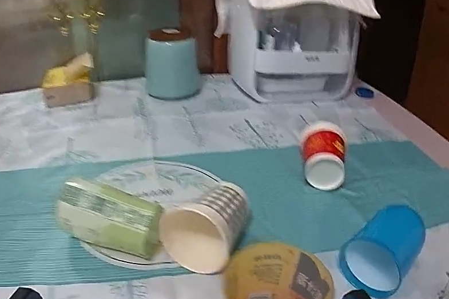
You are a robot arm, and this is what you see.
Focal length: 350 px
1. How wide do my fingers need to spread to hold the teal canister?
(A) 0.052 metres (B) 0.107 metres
B
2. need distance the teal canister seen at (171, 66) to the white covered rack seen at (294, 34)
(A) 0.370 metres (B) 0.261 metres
B
